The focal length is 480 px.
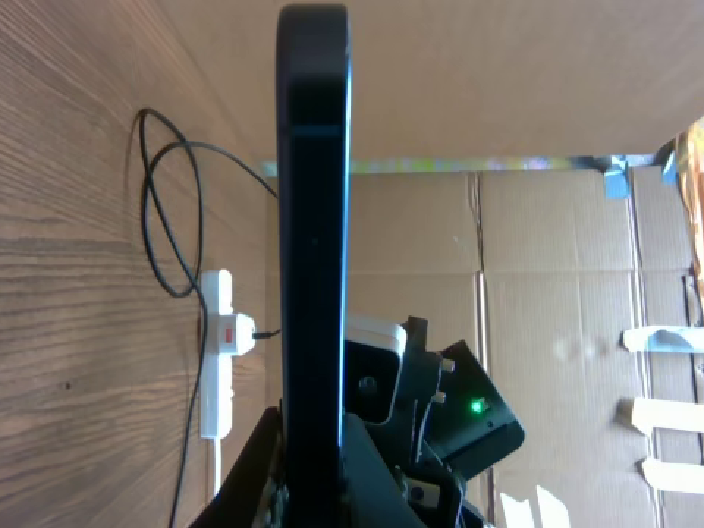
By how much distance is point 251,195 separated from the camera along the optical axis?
0.863 metres

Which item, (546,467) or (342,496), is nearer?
(342,496)

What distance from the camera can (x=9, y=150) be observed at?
257 millimetres

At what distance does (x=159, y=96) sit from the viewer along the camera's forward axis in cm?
46.7

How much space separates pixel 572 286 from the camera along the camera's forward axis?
974 mm

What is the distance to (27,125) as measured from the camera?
0.272 metres

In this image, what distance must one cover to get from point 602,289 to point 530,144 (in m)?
0.326

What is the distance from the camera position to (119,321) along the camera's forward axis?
378mm

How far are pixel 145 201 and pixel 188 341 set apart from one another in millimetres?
176

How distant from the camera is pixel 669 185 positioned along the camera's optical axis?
0.990 metres

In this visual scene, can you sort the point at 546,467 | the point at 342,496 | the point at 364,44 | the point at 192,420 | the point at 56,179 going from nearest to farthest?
the point at 342,496, the point at 56,179, the point at 192,420, the point at 364,44, the point at 546,467

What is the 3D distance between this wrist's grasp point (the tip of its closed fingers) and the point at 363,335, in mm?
111

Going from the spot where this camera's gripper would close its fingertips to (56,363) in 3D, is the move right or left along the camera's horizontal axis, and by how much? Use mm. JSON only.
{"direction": "left", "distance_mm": 184}

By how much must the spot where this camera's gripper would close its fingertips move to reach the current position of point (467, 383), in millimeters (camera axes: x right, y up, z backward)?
(75, -37, -191)

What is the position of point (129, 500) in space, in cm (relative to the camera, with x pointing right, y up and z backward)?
(-18.7, -19.9, -38.5)

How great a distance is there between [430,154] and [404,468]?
793 millimetres

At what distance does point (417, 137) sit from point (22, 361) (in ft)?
2.368

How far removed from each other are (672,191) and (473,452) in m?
0.930

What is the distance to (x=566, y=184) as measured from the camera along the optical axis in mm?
995

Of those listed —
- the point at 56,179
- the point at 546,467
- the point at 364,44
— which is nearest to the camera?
the point at 56,179

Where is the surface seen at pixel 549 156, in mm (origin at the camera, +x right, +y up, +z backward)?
(384, 211, -958)

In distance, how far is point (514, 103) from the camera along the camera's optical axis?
0.735 meters

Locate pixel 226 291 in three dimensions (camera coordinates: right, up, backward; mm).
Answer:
(-162, -35, -604)

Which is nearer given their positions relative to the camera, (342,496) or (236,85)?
(342,496)

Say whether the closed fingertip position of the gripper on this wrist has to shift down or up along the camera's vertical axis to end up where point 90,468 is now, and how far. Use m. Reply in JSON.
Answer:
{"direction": "down", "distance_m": 0.114}

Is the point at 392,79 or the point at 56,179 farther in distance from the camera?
the point at 392,79

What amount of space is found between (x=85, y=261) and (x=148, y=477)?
0.716ft
